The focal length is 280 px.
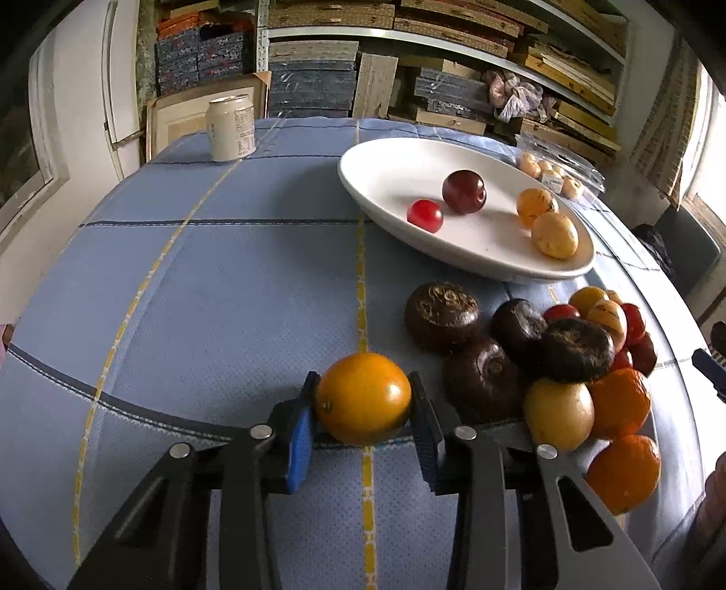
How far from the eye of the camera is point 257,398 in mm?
121

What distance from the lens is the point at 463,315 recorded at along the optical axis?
0.449ft

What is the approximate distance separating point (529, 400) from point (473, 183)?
0.18 meters

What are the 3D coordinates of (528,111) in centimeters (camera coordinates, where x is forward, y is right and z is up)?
(89.1, 77.1, 92.7)

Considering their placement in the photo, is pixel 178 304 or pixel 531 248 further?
pixel 531 248

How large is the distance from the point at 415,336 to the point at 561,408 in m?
0.09

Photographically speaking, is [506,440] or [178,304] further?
[178,304]

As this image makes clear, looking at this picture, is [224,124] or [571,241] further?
[224,124]

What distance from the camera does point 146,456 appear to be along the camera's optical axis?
3.54 inches

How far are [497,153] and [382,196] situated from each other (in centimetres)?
39.1

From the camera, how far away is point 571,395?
0.10 metres

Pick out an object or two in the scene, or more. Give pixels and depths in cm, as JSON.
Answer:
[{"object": "white oval bowl", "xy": [395, 177], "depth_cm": 26.7}, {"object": "dark red plum", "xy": [464, 192], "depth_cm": 21.1}, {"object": "yellow-orange round fruit", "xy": [363, 398], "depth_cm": 9.3}, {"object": "small red fruit", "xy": [424, 216], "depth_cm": 18.4}, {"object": "pale drink can", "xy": [230, 128], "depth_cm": 26.3}, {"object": "blue tablecloth", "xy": [204, 318], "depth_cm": 14.6}]

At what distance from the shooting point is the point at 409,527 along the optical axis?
0.09m

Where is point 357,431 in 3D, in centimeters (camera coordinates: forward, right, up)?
(9.2, -0.2, -4.3)

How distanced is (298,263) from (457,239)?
0.395 feet

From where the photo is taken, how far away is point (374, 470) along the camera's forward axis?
0.11 meters

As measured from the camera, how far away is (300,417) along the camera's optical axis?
86 millimetres

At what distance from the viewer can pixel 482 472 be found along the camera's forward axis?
0.06 metres
